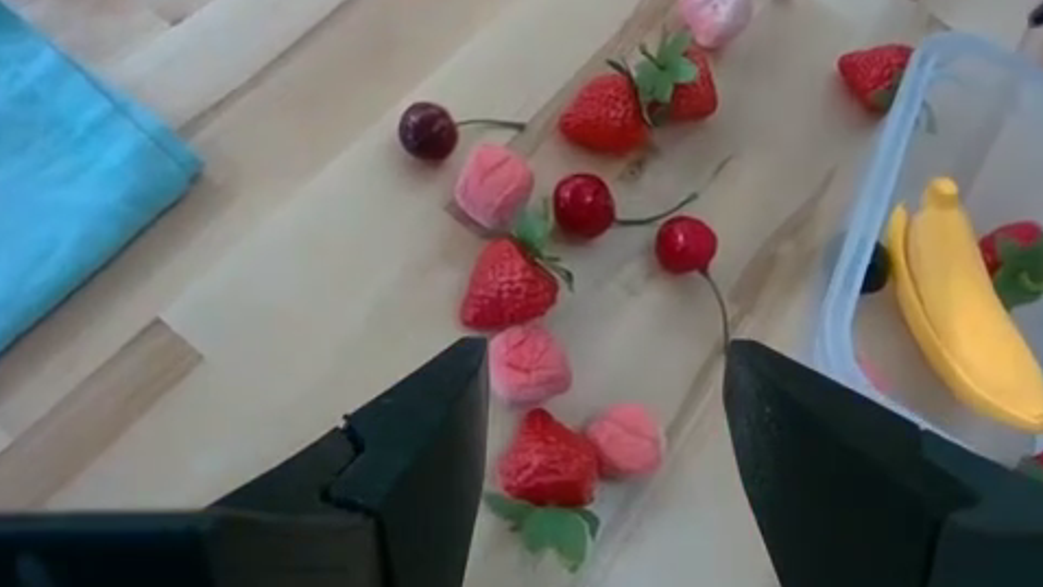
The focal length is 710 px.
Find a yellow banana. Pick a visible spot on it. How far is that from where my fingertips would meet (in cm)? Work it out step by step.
Where the fingertips would meet: pixel (610, 371), depth ≈ 11.0 cm
Yellow banana: pixel (961, 308), depth ≈ 26.4 cm
Forward = object depth − fingertip depth = 26.4 − 11.0 = 15.4 cm
Right of the fingertips ≈ 14.6 cm
Down from the fingertips ≈ 0.4 cm
Straight-line distance = √(forward² + right² + down²) = √(15.4² + 14.6² + 0.4²) = 21.2 cm
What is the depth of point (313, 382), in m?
0.243
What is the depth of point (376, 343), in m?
0.253
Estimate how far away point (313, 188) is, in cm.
27.1
